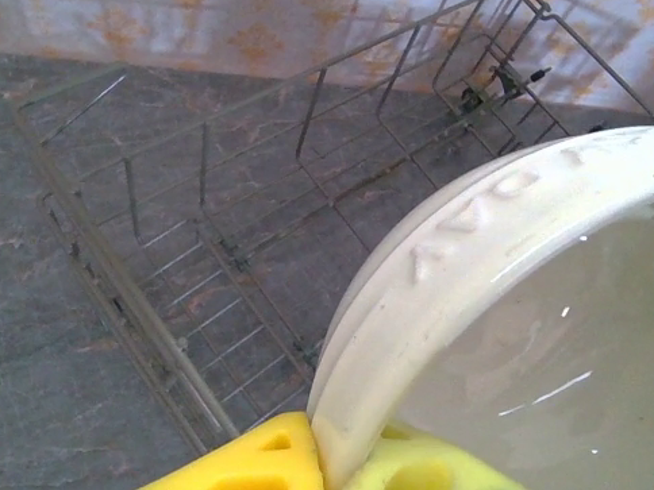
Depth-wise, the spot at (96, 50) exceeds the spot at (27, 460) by 6.7 inches.
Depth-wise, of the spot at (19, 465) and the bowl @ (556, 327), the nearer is the bowl @ (556, 327).
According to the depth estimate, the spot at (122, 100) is 21.9 inches from the camera.
